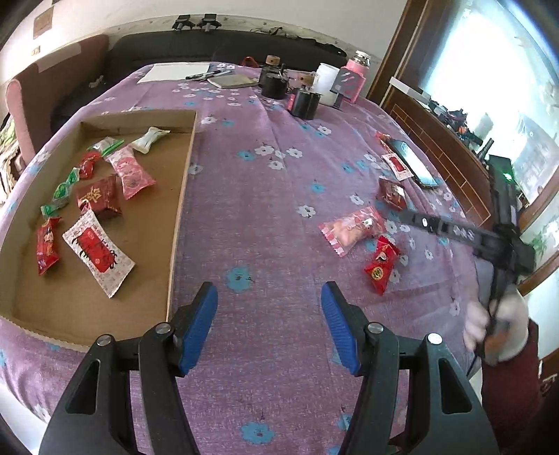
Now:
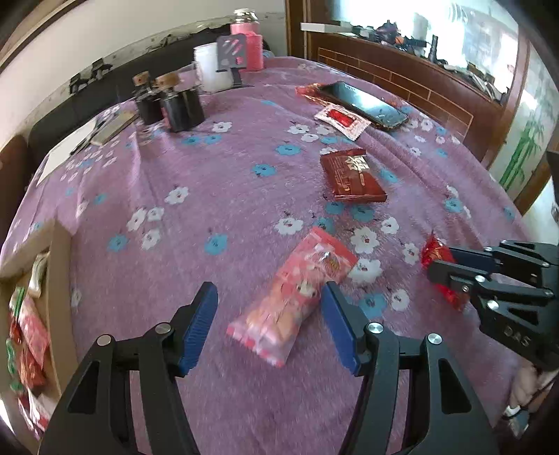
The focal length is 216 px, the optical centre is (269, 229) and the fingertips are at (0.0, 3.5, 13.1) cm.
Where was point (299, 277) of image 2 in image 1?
[363, 219]
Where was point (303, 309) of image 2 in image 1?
[362, 232]
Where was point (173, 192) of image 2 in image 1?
[292, 149]
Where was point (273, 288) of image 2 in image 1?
[349, 217]
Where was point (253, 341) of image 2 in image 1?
[332, 236]
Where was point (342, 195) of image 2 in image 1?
[387, 200]
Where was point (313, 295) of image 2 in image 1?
[368, 228]
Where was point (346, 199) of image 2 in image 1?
[388, 202]
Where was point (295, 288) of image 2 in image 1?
[361, 221]
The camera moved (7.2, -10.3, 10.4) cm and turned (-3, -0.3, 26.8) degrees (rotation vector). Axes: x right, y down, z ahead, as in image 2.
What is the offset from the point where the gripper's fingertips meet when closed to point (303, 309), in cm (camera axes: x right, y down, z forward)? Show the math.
In image 1: (362, 232)
Lens distortion: too large to triangulate
Estimated depth: about 12.1 cm
Right of the camera: about 2.0 cm
Down from the camera: about 4.7 cm
Offset = (right, down, depth) - fingertips = (2.0, 4.7, 12.1) - (0.0, 3.5, 13.1) = (2.0, 1.2, -1.0) cm
Between the fingers? maybe
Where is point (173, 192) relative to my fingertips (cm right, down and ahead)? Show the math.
In image 1: (292, 149)
Lens distortion: too large to triangulate
Estimated depth: about 20.3 cm
Right of the camera: about -9.8 cm
Down from the camera: about -3.8 cm
Offset = (right, down, depth) - fingertips = (-9.8, -3.8, 20.3) - (0.0, 3.5, 13.1) = (-9.8, -7.3, 7.2) cm
Between the fingers? no
